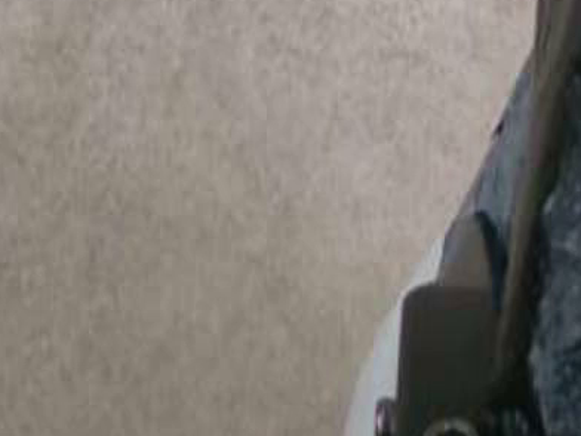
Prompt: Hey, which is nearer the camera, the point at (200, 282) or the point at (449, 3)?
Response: the point at (200, 282)

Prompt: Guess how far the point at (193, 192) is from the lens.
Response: The point at (193, 192) sits about 46.7 centimeters away.

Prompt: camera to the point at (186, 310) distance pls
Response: I'd say 44.0 centimeters.

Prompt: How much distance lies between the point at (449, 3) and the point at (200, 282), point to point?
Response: Roughly 27.1 centimeters in a straight line.

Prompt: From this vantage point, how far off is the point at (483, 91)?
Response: 55.8 centimeters, roughly.

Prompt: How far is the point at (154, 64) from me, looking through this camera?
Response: 49.1 centimeters.

